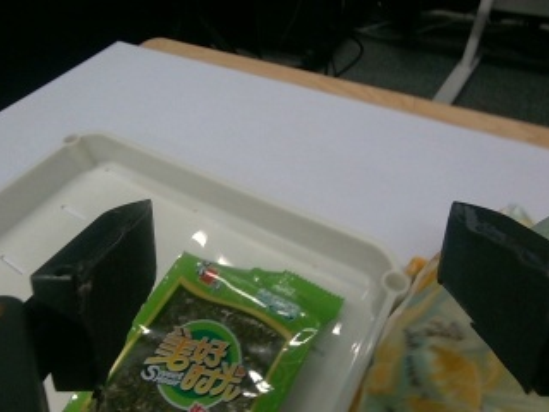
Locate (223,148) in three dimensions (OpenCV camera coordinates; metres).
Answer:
(-0.052, -0.058, 0.376)

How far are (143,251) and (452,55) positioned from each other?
73.21 inches

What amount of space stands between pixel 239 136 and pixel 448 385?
313 mm

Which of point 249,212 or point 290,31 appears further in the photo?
point 290,31

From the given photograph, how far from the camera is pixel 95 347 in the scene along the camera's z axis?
6.5 cm

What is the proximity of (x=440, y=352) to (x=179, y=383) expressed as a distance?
15.0cm

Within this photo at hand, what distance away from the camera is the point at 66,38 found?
108.9 centimetres

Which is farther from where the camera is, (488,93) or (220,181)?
(488,93)

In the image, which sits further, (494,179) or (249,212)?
(494,179)

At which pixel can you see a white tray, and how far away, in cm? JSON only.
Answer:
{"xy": [69, 224], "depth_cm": 32.1}

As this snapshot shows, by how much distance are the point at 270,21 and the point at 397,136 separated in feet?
4.09

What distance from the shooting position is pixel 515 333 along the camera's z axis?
72mm

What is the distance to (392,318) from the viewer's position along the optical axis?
0.683 ft

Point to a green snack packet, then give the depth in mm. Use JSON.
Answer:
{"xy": [206, 352], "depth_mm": 219}

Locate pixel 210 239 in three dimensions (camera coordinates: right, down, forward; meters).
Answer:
(-0.052, 0.027, 0.300)

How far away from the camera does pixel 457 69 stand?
1.51 meters

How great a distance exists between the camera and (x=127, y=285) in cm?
7.7

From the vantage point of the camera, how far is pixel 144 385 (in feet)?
0.69

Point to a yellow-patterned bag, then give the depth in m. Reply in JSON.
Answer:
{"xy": [429, 361], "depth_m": 0.117}

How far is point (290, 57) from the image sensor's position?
1.53 metres
